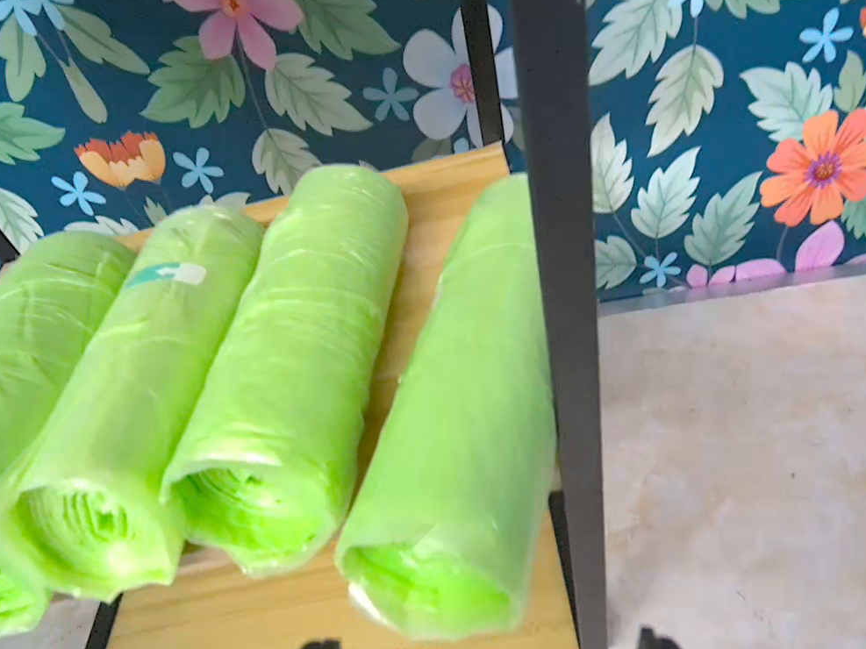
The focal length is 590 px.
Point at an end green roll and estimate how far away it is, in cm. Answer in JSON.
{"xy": [440, 532], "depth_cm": 12.9}
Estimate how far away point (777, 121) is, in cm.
41.0
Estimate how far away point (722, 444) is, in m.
0.377
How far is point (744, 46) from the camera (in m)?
0.378
